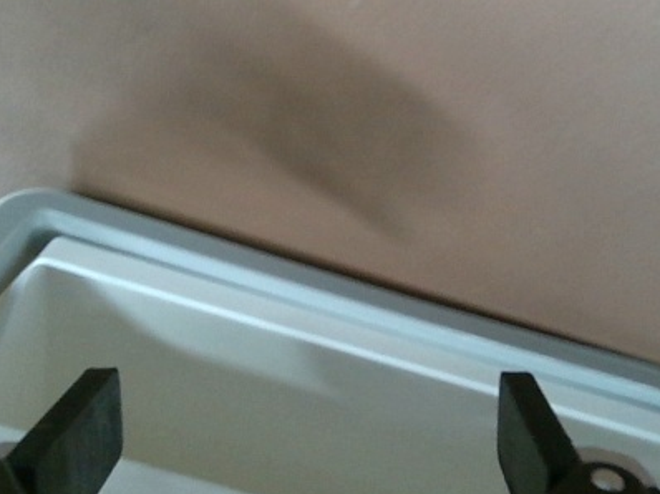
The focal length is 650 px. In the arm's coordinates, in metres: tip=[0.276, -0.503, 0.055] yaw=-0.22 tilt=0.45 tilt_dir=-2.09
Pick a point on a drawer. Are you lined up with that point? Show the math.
Drawer: pixel (362, 294)
Going straight down, the gripper lands at: (344, 255)
Gap right in the picture ≈ 0.007 m
Gap up in the picture ≈ -0.010 m
Picture right, in the arm's axes = (cos(yaw), sin(yaw)) = (cos(-0.22), sin(-0.22)) = (0.976, -0.218)
Picture up, in the arm's axes = (-sin(yaw), cos(yaw)) = (0.218, 0.976)
Move = gap right × picture right + gap up × picture up = 0.007 × (0.976, -0.218) + (-0.010) × (0.218, 0.976) = (0.005, -0.011) m
New position = tip + move = (0.276, -0.503) + (0.005, -0.011) = (0.281, -0.514) m
Distance to move = √(0.005² + (-0.011)²) = 0.012 m
Lined up (within 0.02 m)? 0.012 < 0.02, so yes
